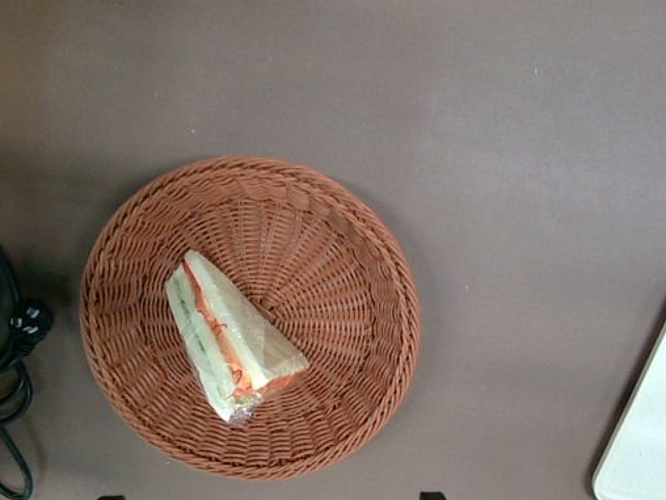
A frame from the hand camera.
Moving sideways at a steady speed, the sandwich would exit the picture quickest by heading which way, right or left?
left
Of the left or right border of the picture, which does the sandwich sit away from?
right
